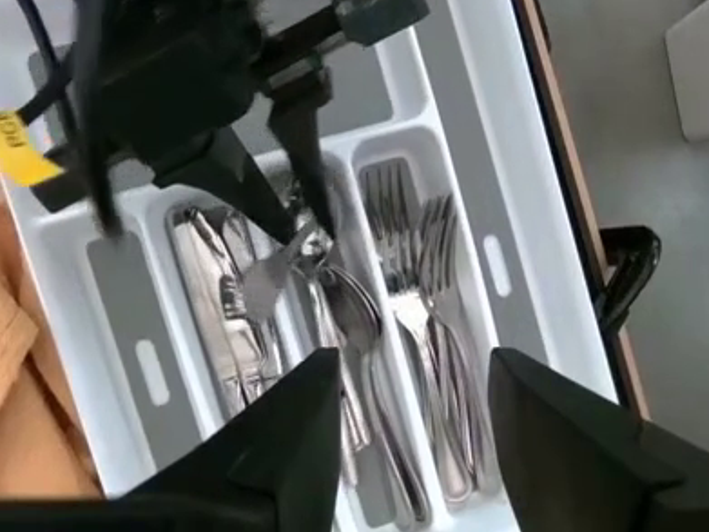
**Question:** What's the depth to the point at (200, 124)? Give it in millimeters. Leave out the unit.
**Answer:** 218

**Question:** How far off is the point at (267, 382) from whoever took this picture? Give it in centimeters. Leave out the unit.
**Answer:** 36.3

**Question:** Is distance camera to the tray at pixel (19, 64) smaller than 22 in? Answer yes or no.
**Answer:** yes

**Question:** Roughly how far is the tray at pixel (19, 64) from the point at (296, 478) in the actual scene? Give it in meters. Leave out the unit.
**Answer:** 0.374

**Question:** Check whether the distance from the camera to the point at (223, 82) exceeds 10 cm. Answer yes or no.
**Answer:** yes

